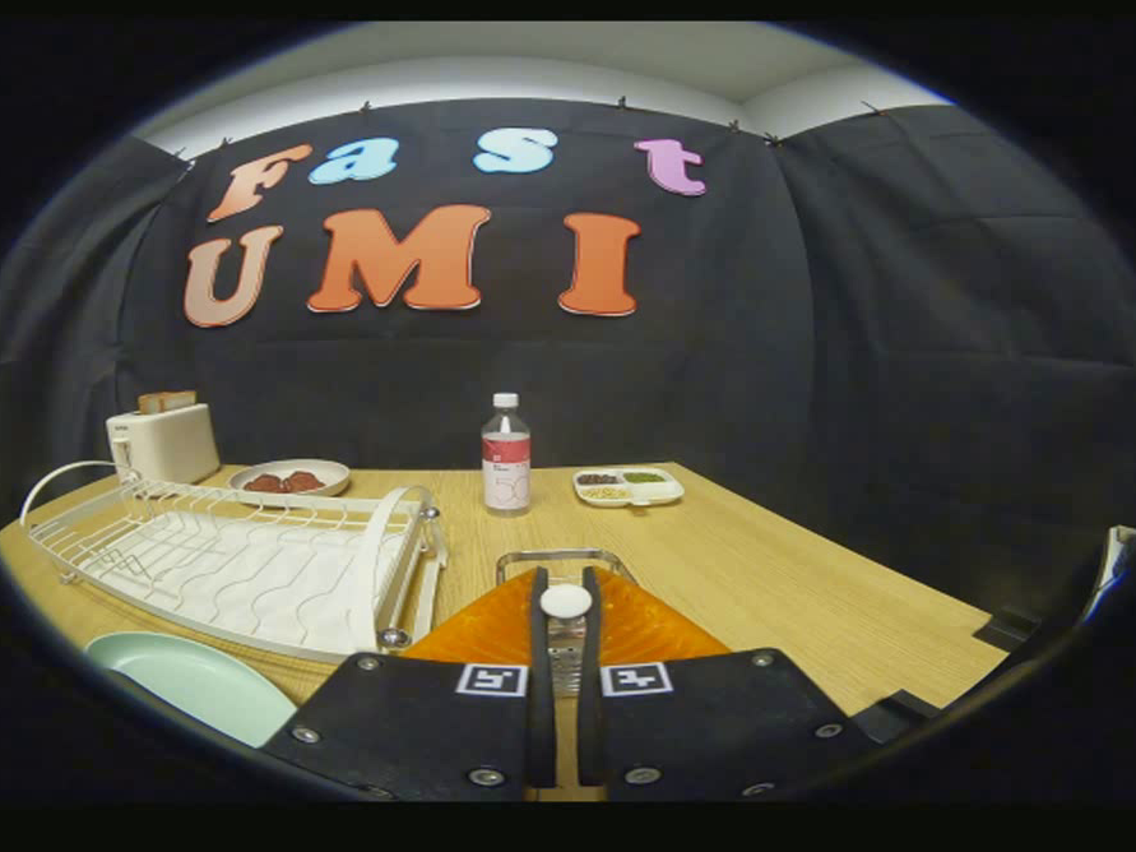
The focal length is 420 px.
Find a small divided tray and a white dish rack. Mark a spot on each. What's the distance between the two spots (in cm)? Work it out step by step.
Small divided tray: at (647, 486), depth ≈ 60.8 cm
White dish rack: at (272, 569), depth ≈ 31.6 cm
Offset across the image ≈ 41.6 cm
Depth offset = 60.8 − 31.6 = 29.2 cm
Total distance = √(offset across the image² + depth offset²) = √(41.6² + 29.2²) = 50.8 cm
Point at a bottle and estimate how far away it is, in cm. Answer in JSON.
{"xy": [505, 435], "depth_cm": 50.4}
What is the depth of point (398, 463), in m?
0.76
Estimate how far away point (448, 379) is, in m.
0.75
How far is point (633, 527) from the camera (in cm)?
49.9
